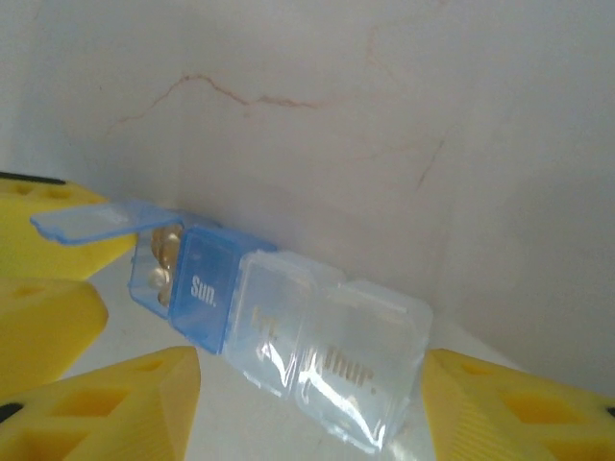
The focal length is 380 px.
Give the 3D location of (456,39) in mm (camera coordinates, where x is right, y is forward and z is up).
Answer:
(42, 103, 53)

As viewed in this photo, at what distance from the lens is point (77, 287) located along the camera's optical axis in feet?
0.311

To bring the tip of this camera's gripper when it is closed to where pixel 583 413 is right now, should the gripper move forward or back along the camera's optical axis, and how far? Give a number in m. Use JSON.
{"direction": "back", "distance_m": 0.031}

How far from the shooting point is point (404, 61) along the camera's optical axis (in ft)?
0.366

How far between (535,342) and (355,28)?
10.5cm

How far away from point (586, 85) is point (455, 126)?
0.030 m

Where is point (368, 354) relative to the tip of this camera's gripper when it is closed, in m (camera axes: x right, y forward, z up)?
(0.015, 0.003, 0.002)

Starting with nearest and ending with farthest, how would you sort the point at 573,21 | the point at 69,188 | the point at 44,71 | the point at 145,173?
1. the point at 573,21
2. the point at 69,188
3. the point at 145,173
4. the point at 44,71

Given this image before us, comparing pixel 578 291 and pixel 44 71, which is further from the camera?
pixel 44 71

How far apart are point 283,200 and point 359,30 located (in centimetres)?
6.1

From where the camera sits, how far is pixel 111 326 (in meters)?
0.198

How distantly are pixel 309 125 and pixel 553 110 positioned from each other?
7.1 cm

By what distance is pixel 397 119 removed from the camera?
11.3cm

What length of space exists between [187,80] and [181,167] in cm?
3.8

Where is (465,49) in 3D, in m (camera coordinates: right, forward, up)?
(0.044, 0.102, 0.049)

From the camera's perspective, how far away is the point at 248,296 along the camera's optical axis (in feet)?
0.385

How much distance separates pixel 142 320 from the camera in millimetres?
183

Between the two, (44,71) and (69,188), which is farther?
(44,71)

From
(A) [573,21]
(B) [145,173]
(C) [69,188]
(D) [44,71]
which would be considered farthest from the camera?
(D) [44,71]

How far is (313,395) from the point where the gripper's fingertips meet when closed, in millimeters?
17

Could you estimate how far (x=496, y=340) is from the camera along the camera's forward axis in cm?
10.0

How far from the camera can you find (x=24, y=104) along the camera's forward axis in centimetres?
24.7

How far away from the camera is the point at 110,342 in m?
0.200

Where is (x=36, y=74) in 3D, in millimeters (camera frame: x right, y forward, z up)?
(-171, 237, 99)

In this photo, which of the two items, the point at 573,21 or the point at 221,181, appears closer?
the point at 573,21

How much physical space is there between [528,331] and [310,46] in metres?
0.110

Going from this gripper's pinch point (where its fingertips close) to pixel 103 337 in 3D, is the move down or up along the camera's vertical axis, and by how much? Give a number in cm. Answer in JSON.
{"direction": "down", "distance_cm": 2.4}
